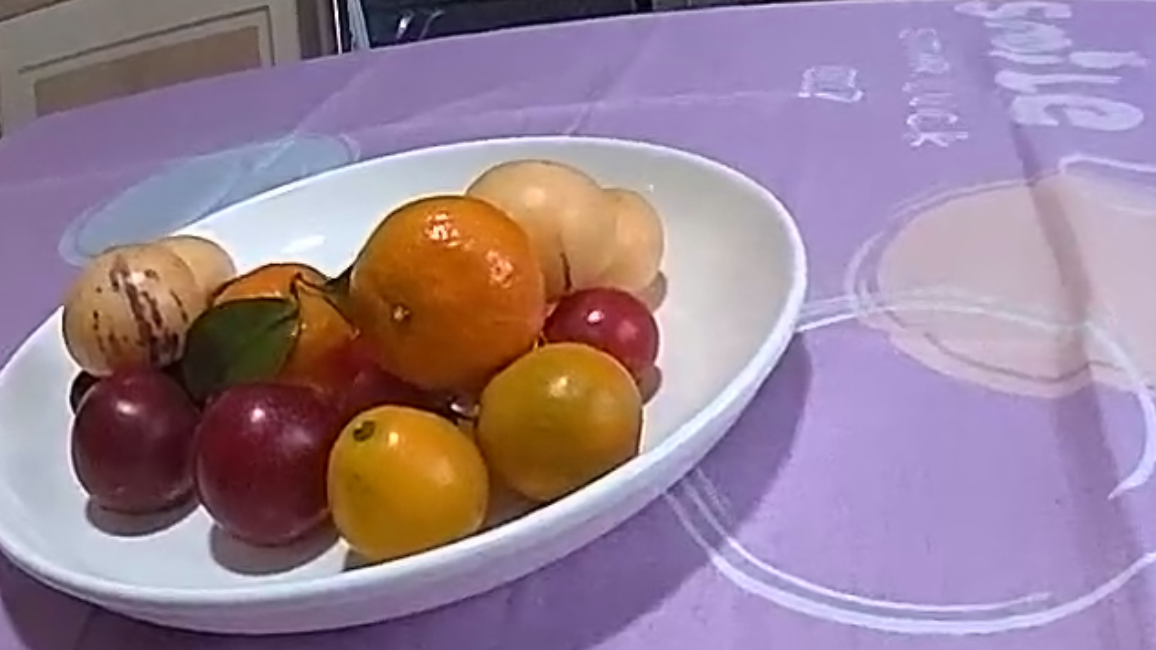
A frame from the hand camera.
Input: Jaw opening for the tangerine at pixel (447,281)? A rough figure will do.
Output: 5 centimetres
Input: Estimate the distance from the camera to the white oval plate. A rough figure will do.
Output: 35 centimetres
